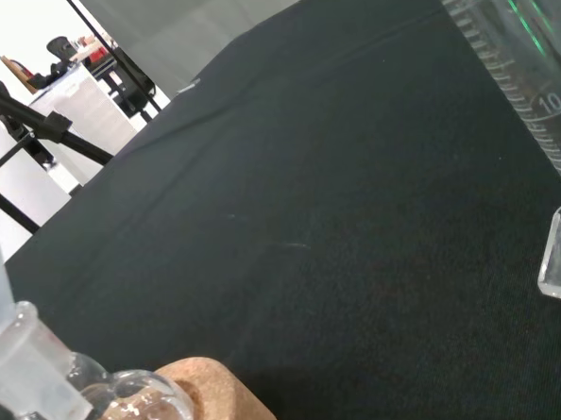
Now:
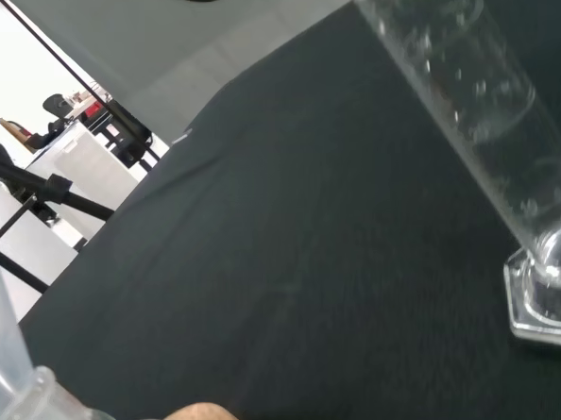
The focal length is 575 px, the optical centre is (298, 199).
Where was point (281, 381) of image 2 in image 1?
[284, 341]
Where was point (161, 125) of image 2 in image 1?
[163, 78]
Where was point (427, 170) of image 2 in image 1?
[458, 129]
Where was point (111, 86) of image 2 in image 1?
[118, 33]
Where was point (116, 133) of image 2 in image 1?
[119, 82]
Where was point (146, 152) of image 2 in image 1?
[149, 103]
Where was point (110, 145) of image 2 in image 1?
[112, 93]
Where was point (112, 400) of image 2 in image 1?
[99, 346]
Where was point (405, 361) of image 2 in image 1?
[427, 331]
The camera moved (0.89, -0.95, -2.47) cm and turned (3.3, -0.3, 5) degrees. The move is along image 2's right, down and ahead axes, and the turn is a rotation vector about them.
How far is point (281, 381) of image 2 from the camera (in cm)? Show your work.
In image 1: (284, 341)
Lens distortion: small
With the camera's turn undone = (284, 341) rotated by (-3.3, 0.3, -5) degrees = (301, 377)
Shift in x = 301 - 281 = 20 px
Pixels from centre = 301 - 298 = 3 px
Depth = (focal length × move right - pixels from centre × move ahead) / shift = (575 × 0.89 - 3 × (-2.47)) / 20 = (511.75 - (-7.41)) / 20 = 519.16 / 20 = 26.0 cm
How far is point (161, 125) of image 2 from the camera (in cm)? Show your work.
In image 1: (163, 78)
Lens distortion: small
With the camera's turn undone = (163, 78) rotated by (-3.3, 0.3, -5) degrees = (159, 124)
Shift in x = 159 - 161 = -2 px, too small to triangulate
Depth by eye ≈ 231.9 cm
